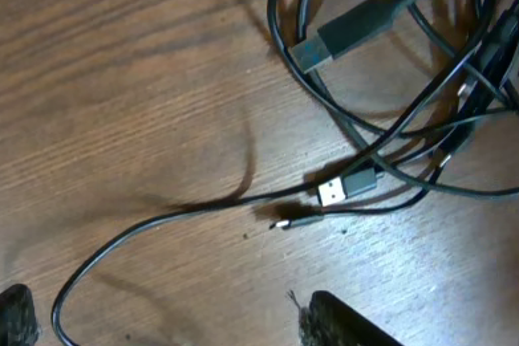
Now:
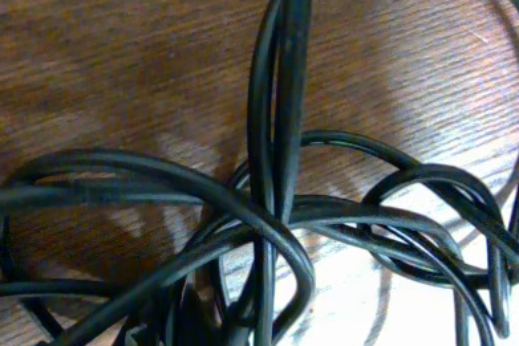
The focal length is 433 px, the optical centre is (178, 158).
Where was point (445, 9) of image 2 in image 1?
out of view
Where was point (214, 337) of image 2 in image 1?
on the gripper
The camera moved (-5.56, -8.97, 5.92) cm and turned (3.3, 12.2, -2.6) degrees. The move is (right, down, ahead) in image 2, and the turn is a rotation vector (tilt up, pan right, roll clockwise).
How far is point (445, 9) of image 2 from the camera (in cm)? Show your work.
Match in image 1: out of view, so can't triangulate
Depth: about 11.5 cm
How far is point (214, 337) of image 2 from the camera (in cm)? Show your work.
Match in image 1: it moves with the camera, so can't triangulate
Depth: about 7.1 cm
